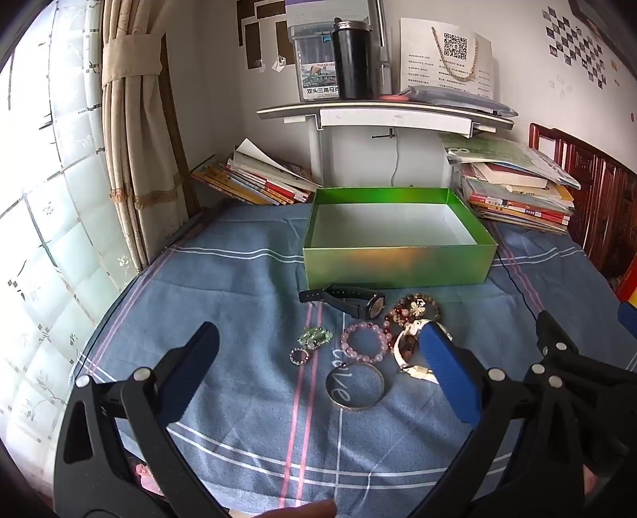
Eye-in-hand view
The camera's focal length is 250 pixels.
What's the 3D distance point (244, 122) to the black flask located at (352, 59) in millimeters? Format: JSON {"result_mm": 391}
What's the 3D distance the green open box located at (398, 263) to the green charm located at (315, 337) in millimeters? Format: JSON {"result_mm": 140}
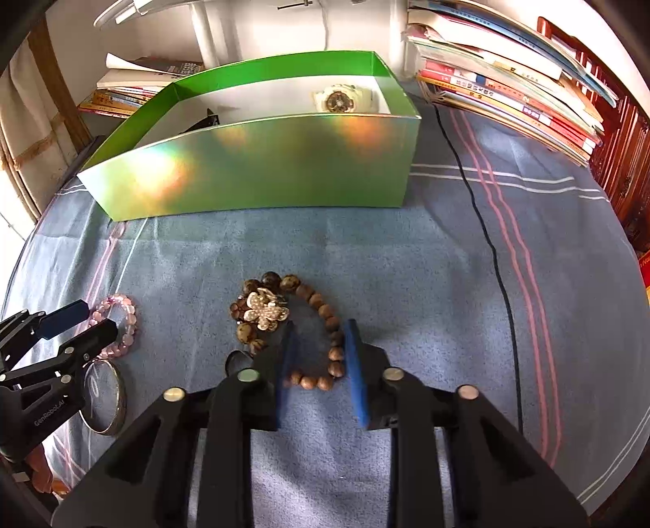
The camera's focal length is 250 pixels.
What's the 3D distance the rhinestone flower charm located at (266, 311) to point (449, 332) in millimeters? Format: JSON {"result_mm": 100}
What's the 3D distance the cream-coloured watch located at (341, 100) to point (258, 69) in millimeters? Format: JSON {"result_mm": 121}
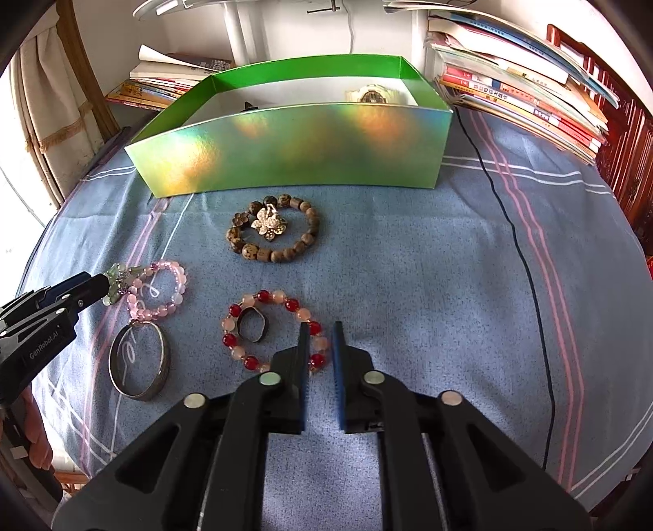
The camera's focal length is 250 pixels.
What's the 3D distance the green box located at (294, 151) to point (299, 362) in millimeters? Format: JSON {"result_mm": 146}
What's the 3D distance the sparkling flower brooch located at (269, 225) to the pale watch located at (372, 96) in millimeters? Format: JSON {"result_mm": 202}
